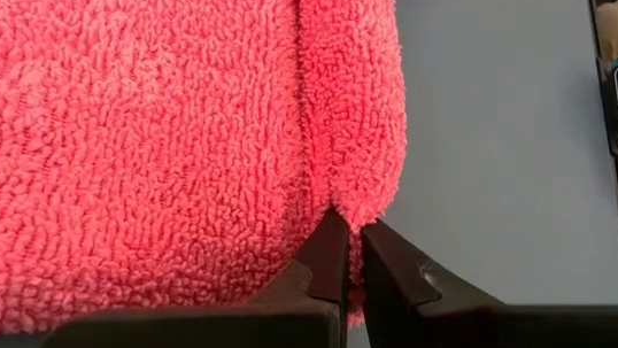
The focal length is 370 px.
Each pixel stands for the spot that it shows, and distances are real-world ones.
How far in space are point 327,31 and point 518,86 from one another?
0.253 feet

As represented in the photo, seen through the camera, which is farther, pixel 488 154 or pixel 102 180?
pixel 488 154

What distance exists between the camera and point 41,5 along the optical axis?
3.75 inches

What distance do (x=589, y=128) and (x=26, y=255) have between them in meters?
0.20

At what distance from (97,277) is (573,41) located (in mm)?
201

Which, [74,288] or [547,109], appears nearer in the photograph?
[74,288]

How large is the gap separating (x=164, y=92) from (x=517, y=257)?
12.4 cm

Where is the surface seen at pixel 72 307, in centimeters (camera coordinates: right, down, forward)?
(-5.4, 3.0, 8.6)

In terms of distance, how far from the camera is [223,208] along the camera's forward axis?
10.3 centimetres

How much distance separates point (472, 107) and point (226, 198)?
0.09m

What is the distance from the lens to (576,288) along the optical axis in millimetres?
139

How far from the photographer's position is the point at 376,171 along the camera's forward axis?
0.335 feet

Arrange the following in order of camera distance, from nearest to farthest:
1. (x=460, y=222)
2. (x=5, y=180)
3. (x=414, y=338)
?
(x=414, y=338) < (x=5, y=180) < (x=460, y=222)

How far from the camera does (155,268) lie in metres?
0.09

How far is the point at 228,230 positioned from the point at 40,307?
4.4 centimetres

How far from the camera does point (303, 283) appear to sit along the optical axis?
0.07 metres

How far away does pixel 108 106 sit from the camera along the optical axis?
0.10 m

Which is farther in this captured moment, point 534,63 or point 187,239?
point 534,63

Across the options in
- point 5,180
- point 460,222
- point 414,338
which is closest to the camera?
point 414,338

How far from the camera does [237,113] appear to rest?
11.0 centimetres

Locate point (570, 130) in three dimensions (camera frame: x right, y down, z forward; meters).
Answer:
(0.109, -0.018, 0.150)

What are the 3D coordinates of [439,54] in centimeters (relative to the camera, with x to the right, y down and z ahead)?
(4.2, -3.9, 11.9)

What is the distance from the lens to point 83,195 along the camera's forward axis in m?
0.09
